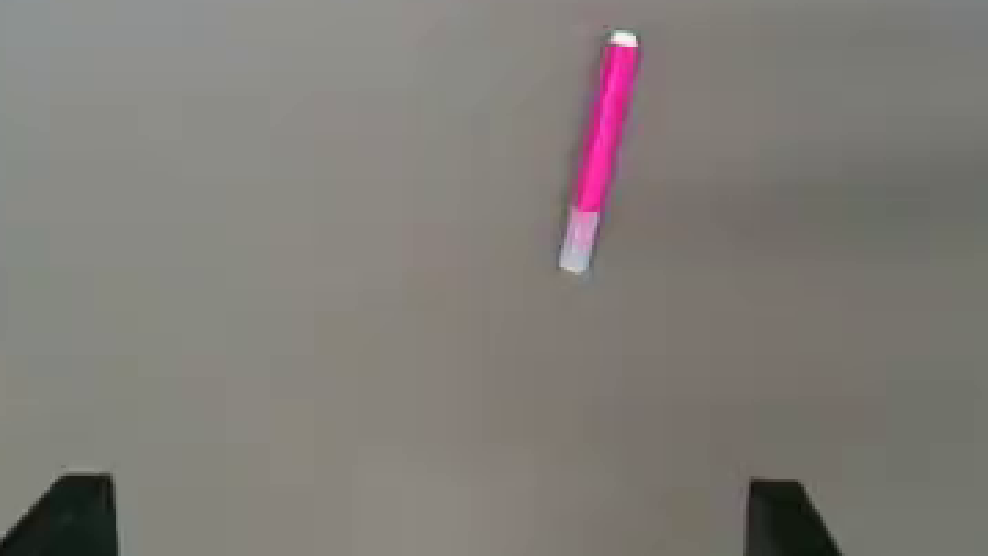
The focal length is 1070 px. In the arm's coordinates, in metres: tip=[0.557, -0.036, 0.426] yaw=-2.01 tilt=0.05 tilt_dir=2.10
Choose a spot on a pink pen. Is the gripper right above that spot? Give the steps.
Pink pen: pixel (620, 50)
Spot straight below the gripper: (513, 115)
Offset right in the picture ≈ 0.056 m
Offset up in the picture ≈ 0.035 m
Picture right, in the arm's axes = (cos(yaw), sin(yaw)) = (cos(-2.01), sin(-2.01)) = (-0.425, -0.905)
Picture up, in the arm's axes = (-sin(yaw), cos(yaw)) = (0.905, -0.425)
Move = offset right * picture right + offset up * picture up = 0.056 * (-0.425, -0.905) + 0.035 * (0.905, -0.425) = (0.008, -0.066) m
New position = tip + move = (0.557, -0.036) + (0.008, -0.066) = (0.565, -0.102) m
Distance to move = sqrt(0.008^2 + (-0.066)^2) = 0.066 m
Lined up (within 0.02 m)? 0.066 >= 0.02, so no
